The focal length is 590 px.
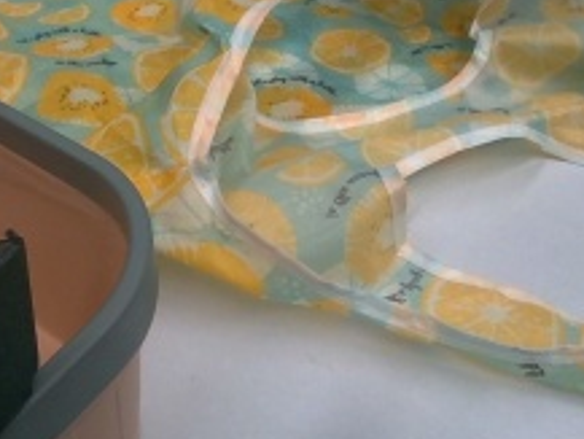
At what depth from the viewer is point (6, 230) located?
7.22 inches

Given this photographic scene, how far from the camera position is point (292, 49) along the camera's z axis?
329 mm

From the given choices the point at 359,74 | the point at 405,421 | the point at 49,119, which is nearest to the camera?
the point at 405,421

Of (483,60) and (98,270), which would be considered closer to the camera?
(98,270)

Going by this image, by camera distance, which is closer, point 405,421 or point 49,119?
point 405,421

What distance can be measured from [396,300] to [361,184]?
0.176ft

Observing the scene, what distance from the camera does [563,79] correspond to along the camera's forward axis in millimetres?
343

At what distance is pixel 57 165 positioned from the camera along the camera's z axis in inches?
5.76

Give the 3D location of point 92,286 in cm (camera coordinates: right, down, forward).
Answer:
(-6.0, 2.0, 17.2)

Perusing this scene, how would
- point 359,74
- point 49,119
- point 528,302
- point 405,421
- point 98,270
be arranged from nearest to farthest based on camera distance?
point 98,270 < point 405,421 < point 528,302 < point 49,119 < point 359,74

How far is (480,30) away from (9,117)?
29.0 cm

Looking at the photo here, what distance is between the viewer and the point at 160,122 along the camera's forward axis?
0.264 metres

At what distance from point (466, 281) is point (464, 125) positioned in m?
0.094

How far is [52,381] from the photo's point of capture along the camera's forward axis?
0.320 ft

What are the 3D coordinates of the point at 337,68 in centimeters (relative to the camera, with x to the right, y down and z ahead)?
(2.5, -8.3, 32.4)

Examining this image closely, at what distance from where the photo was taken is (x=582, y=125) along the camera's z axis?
1.046 ft

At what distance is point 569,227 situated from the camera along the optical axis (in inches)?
10.76

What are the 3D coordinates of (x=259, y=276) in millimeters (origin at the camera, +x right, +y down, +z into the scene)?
(-12, 21, 220)

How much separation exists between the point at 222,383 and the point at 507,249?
139mm

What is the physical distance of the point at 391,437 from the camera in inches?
7.56

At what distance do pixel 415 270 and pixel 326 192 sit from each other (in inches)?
1.92

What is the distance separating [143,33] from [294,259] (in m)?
0.209

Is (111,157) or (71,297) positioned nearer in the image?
(71,297)
